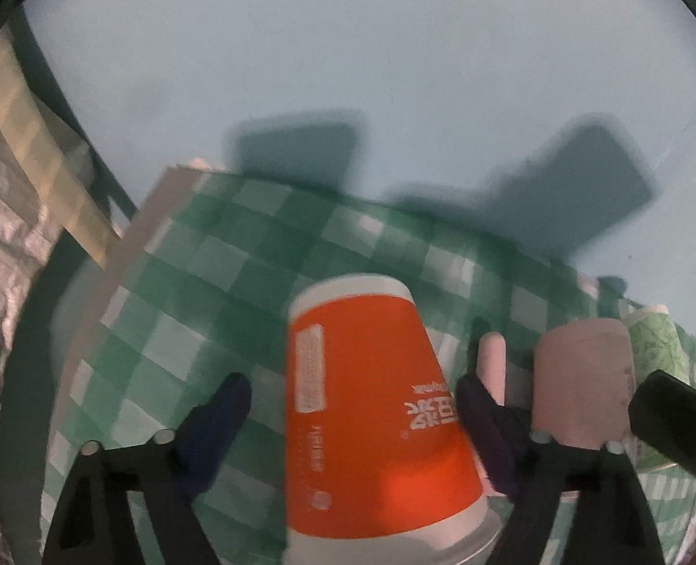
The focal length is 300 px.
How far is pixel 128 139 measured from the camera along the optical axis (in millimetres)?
196

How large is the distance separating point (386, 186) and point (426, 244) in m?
0.05

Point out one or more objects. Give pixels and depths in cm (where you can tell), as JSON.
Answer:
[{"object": "orange paper cup", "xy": [378, 403], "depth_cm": 8.7}, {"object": "green checked cloth", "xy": [201, 279], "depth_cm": 16.7}, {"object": "striped bar", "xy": [32, 139]}]

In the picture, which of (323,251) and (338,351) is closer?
(338,351)

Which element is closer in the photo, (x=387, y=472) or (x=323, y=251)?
(x=387, y=472)

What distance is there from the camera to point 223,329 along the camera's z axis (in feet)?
0.51

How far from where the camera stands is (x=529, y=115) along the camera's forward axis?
11.8cm

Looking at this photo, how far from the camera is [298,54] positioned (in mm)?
123

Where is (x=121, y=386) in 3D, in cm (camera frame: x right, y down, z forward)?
(-13.8, 6.1, 13.2)

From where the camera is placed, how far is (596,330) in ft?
0.37

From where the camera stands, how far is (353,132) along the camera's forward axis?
0.17 meters

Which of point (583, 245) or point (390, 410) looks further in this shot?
point (583, 245)

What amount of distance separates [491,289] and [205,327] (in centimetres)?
18.4

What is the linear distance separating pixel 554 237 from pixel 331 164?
6.95 inches

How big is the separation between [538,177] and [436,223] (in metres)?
0.08

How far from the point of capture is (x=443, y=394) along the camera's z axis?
96mm

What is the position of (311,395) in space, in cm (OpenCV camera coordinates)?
(-1.2, 3.8, 9.5)

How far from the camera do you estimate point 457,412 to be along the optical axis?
0.10 meters
